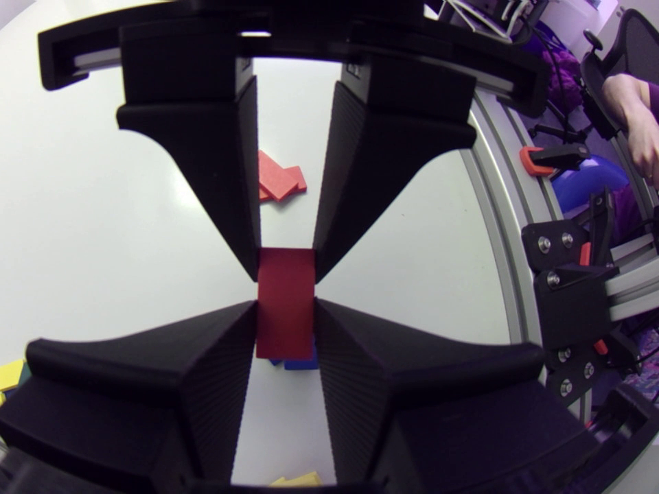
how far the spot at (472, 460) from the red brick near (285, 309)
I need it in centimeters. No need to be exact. around 11 centimeters
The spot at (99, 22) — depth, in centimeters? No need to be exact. around 5 centimeters
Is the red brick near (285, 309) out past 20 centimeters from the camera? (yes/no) no
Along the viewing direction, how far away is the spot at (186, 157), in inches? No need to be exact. around 3 inches
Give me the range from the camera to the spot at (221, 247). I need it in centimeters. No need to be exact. around 21 centimeters
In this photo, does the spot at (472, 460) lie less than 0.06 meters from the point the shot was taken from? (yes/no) yes
